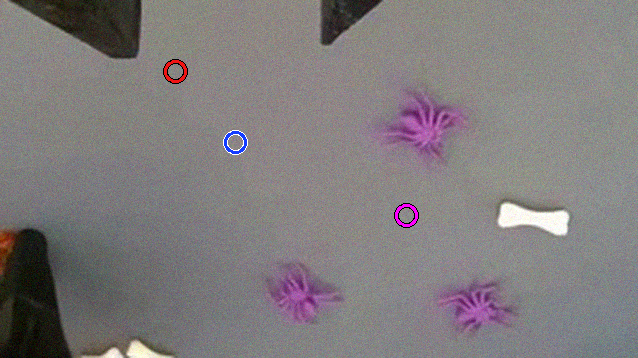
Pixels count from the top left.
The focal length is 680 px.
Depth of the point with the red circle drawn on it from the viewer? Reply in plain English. I'd estimate 9.7 inches.
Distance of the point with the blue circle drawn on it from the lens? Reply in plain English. That's 10.2 inches.
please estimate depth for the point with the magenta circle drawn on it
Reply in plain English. Depth: 10.4 inches.
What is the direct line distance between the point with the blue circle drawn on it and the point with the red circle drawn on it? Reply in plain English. Best guess: 1.4 inches.
